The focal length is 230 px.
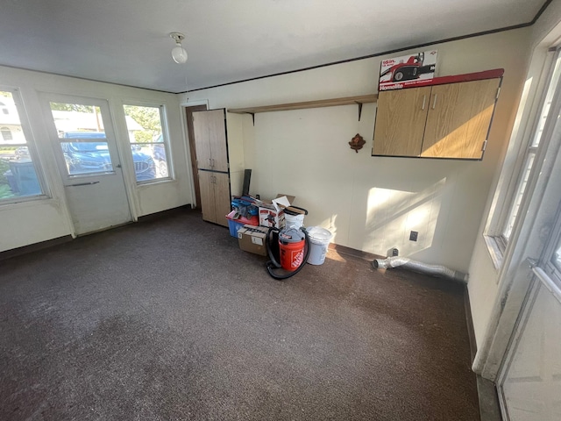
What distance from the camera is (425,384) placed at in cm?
147

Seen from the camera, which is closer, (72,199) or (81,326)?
(81,326)

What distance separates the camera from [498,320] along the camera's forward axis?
53.9 inches

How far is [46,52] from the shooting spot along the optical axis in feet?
7.63

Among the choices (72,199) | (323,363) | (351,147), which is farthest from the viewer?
(72,199)

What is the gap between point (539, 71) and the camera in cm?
161

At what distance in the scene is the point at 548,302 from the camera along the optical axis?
1108 mm

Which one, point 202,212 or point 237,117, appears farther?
point 202,212

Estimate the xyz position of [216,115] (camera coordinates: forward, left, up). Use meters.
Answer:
(3.56, 1.00, 1.50)

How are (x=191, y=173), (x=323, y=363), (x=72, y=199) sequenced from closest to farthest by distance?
(x=323, y=363) → (x=72, y=199) → (x=191, y=173)

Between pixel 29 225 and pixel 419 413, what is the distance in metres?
4.84

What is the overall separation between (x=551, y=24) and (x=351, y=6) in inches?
47.5

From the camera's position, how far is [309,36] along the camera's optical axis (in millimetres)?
2037

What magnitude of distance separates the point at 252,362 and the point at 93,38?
3047 mm

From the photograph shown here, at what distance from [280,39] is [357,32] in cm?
69

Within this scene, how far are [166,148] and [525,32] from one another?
5142mm

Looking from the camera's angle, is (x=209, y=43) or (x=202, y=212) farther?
(x=202, y=212)

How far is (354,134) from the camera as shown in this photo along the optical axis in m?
2.75

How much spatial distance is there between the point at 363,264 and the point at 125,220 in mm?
4232

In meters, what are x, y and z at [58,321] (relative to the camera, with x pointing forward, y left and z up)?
(1.99, 1.97, -0.98)

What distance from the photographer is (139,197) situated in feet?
14.2

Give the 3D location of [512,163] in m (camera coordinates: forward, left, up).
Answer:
(1.81, -1.87, 0.38)

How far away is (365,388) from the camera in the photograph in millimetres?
1454
